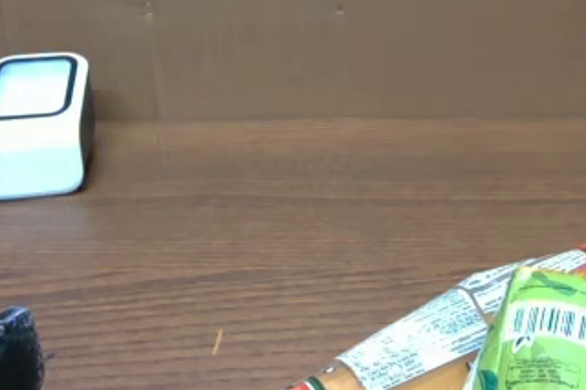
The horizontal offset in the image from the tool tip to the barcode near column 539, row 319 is 8.6 cm to the right.
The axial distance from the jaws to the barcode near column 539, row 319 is 11.4 cm.
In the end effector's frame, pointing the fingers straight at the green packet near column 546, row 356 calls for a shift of 8.3 cm to the right and 10.1 cm down.
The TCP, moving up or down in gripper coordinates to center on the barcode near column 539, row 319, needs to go 10.0 cm down.
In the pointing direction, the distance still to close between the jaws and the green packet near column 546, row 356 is 9.5 cm.
